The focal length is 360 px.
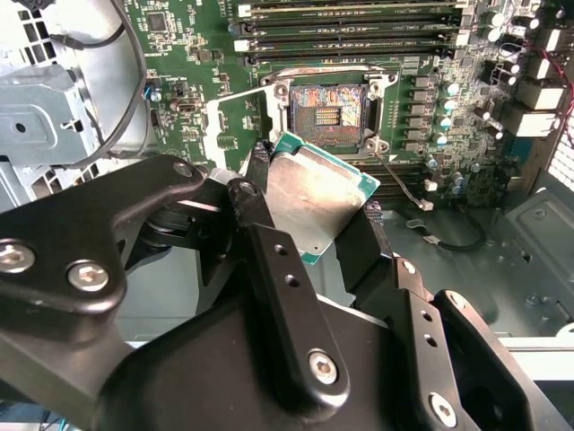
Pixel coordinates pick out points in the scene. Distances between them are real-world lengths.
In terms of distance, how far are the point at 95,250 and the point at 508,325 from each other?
245 mm

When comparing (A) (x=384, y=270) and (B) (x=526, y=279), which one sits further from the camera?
(B) (x=526, y=279)

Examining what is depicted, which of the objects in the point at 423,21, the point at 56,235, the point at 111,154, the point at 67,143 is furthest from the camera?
the point at 111,154

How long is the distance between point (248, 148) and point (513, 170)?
220mm

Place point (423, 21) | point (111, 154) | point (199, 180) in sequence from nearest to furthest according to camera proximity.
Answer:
point (199, 180) → point (423, 21) → point (111, 154)

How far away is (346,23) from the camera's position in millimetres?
243

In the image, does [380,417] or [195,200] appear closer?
[380,417]

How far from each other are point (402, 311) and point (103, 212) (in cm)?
7.9

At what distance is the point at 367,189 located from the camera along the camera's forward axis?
0.146m

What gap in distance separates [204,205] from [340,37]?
0.195 m

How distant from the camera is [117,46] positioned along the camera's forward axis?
26.4 centimetres

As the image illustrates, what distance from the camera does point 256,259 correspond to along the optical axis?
3.31 inches

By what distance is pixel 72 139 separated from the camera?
0.211m

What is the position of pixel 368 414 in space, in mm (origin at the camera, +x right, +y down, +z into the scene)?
(16, 38, 67)

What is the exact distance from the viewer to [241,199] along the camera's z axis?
0.110 metres

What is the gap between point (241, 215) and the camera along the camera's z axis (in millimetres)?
103

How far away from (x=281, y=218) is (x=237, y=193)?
0.041 meters

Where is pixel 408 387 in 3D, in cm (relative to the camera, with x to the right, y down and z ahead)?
(2.5, 3.5, 7.2)

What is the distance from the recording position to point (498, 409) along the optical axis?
0.282ft

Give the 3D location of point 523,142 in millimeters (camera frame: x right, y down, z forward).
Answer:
(190, -57, 282)

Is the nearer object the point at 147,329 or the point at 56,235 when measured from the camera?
the point at 56,235

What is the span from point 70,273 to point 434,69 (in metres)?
0.275

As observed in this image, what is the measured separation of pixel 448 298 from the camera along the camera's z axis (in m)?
0.109
